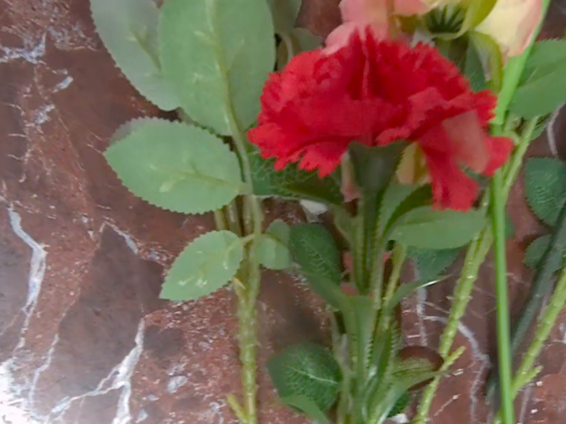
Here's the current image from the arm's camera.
Point (154, 150) — depth? Answer: Approx. 5.7 inches
What's the depth of point (242, 88) in this frame? Answer: Approx. 5.9 inches
Give the 3D distance separating point (117, 404) and point (242, 88). Answer: Approx. 5.1 inches
How much is the distance from point (512, 383) to point (199, 129)? Answer: Approx. 8.0 inches
Point (117, 404) and point (449, 359): which one is nearer to the camera? Answer: Point (117, 404)
As seen in the photo, which lies farther from the camera: point (512, 383) or point (199, 129)? Answer: Point (512, 383)
i need the depth for point (39, 216) Answer: Approx. 6.9 inches
